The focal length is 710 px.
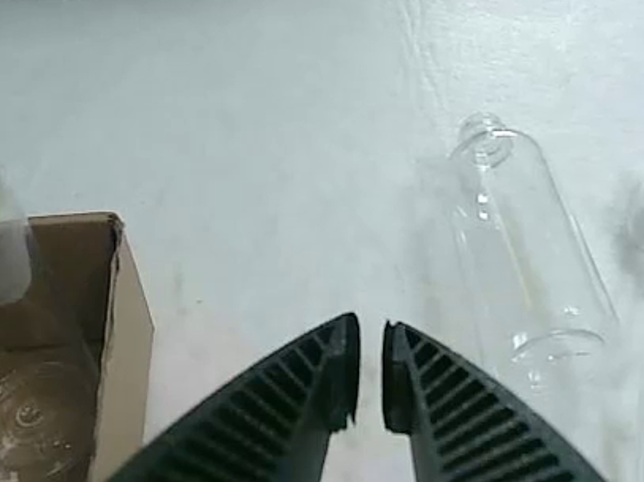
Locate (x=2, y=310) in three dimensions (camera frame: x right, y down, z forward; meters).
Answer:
(-0.077, 0.017, 0.184)

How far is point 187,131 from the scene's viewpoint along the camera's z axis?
1.037 ft

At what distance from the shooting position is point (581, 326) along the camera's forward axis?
24.0 cm

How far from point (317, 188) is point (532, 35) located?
159mm

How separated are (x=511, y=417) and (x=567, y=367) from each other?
0.139 meters

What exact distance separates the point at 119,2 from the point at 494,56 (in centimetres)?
19.9

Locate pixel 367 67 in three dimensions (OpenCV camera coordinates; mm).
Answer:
(22, -85, 347)

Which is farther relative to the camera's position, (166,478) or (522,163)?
(522,163)

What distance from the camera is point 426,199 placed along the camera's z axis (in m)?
0.283

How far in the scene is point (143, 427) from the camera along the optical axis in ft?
0.717

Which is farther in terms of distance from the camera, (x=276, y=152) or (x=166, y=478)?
(x=276, y=152)

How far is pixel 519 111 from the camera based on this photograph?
32.0 cm

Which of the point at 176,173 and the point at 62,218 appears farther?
the point at 176,173

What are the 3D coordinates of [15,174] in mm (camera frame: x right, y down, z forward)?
(-120, -26, 300)

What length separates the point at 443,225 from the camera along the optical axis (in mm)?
274

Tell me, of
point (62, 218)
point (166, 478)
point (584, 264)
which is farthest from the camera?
point (584, 264)

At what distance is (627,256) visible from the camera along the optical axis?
0.259 m

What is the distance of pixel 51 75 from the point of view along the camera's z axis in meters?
0.346

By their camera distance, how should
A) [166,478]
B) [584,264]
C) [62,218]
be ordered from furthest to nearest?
[584,264] → [62,218] → [166,478]

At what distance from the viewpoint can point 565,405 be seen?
0.220 m

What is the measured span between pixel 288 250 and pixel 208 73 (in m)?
0.120

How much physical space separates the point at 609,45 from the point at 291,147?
0.179 meters

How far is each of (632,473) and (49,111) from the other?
10.77 inches
